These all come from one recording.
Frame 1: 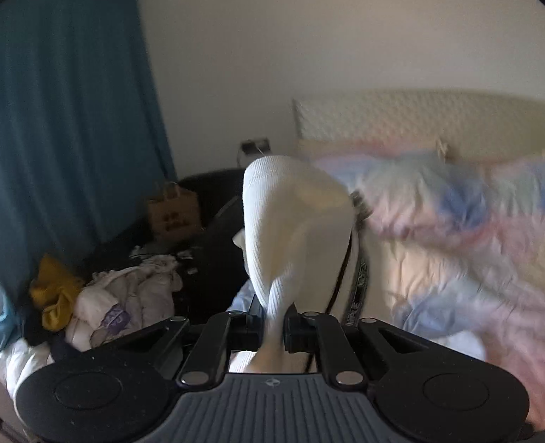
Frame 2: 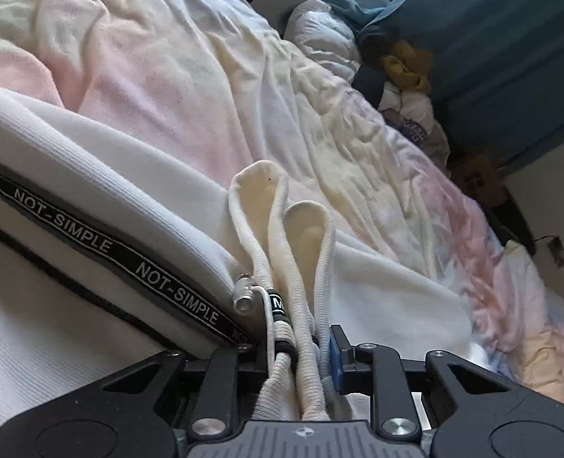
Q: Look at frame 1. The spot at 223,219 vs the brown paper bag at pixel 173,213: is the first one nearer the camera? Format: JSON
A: {"result": true}
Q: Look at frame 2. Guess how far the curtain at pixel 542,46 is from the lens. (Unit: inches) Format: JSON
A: {"result_in": 43.2}
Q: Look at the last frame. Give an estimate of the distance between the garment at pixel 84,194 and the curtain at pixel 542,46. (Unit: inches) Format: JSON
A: {"result_in": 78.2}
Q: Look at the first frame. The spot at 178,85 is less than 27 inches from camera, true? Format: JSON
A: {"result": false}
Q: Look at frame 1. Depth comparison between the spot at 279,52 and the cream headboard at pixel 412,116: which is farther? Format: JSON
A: {"result": "spot at 279,52"}
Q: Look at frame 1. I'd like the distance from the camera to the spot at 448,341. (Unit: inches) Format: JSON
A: {"result_in": 15.7}
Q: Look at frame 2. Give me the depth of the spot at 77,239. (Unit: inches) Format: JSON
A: {"result_in": 3.6}
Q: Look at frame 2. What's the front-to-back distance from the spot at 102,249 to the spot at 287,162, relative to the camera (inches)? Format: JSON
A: {"result_in": 7.6}
